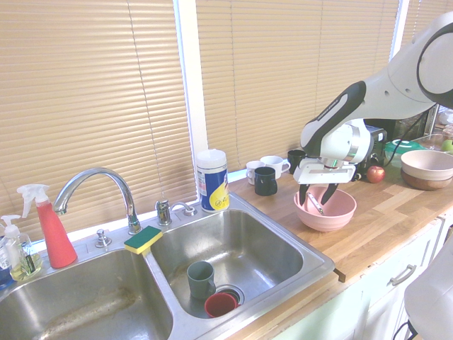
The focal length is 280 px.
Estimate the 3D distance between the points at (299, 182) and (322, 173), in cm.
7.9
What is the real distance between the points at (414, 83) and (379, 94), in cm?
6.6
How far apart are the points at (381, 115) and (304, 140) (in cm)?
20.6
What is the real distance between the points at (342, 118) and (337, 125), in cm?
2.7
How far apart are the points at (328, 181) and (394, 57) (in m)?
0.46
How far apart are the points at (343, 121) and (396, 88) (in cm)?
12.9
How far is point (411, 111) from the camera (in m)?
0.51
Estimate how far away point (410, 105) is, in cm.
49.6
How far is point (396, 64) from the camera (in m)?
0.48
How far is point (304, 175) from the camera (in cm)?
85.0
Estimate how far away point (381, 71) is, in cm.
53.1
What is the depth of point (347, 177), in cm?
89.9
